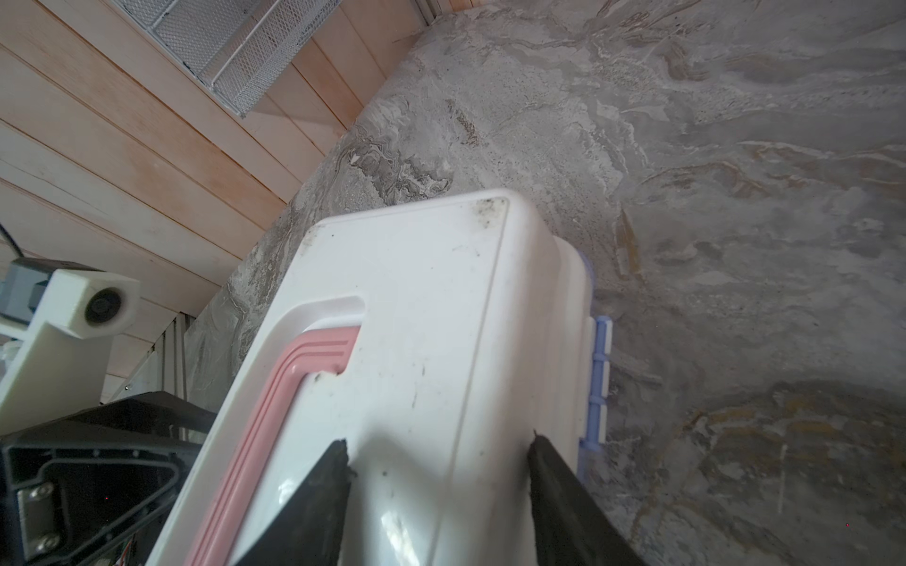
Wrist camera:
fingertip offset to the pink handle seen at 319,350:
5 centimeters left, 0 centimeters up, 4 centimeters forward
